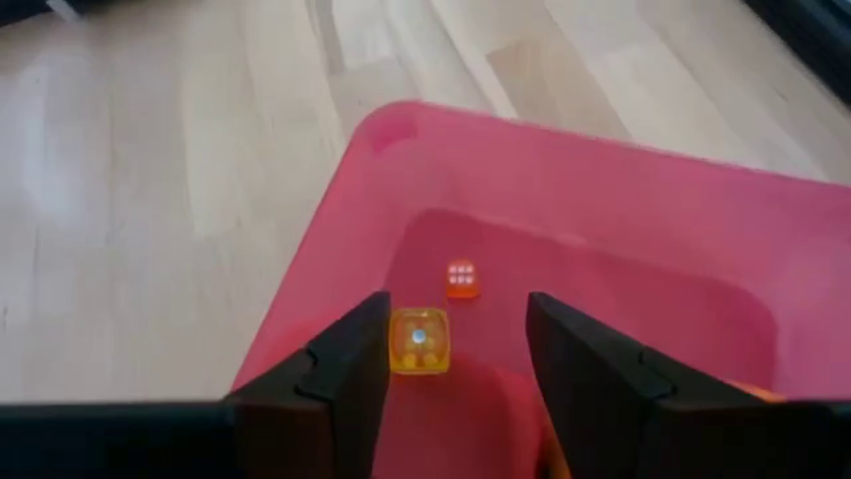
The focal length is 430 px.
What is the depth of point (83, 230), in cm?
24.6
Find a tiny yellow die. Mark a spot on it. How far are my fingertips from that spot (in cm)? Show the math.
Where the fingertips would meet: at (465, 314), depth ≈ 10.9 cm
Tiny yellow die: at (418, 350), depth ≈ 11.7 cm
Ahead = object depth − fingertip depth = 11.7 − 10.9 = 0.8 cm
Right of the fingertips ≈ -1.2 cm
Down from the fingertips ≈ 1.1 cm
Distance = √(ahead² + right² + down²) = √(0.8² + (-1.2)² + 1.1²) = 1.8 cm
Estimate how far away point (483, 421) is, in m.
0.175
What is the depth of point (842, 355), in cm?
16.8
